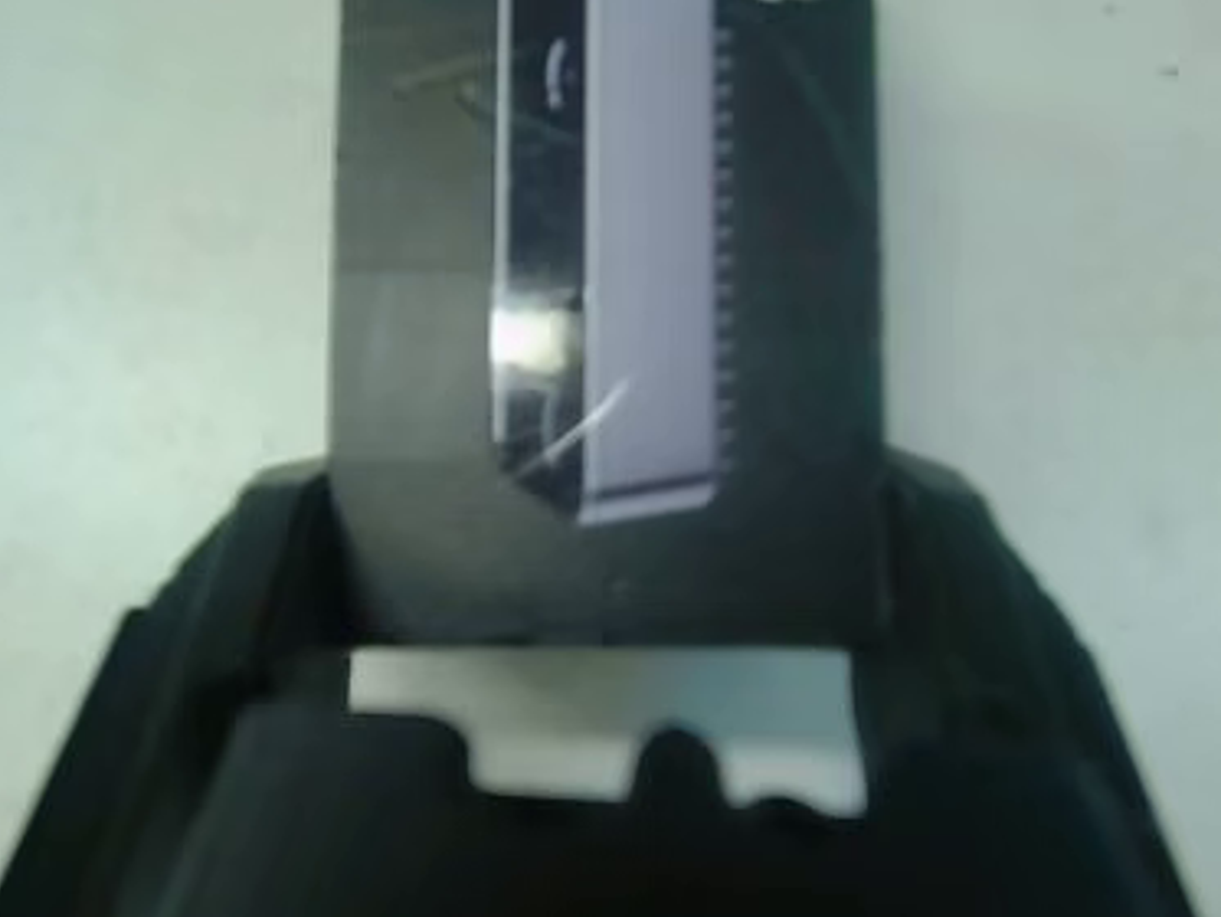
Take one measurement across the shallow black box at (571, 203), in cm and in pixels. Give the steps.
Real size ≈ 5.6 cm
Edge pixels: (338, 203), (875, 203)
Size in pixels = 875 - 338 = 537 px
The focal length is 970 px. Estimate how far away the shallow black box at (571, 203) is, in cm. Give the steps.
Distance = focal length × real size / size in pixels = 970 × 5.6 / 537 = 10.1 cm
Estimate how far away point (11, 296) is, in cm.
13.4
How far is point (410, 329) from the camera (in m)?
0.100
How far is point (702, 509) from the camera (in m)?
0.097
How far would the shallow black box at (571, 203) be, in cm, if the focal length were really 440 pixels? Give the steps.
Distance = focal length × real size / size in pixels = 440 × 5.6 / 537 = 4.6 cm
